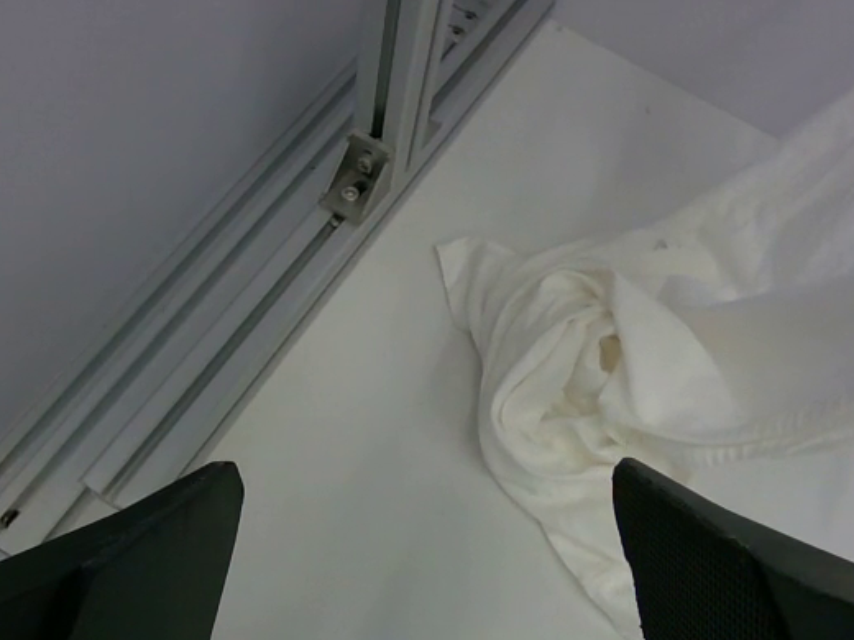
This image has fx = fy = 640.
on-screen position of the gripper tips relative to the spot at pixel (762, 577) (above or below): Above.
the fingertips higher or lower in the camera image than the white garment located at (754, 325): Lower.
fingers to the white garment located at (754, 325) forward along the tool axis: 0.15 m.
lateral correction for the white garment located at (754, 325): 0.17 m right.
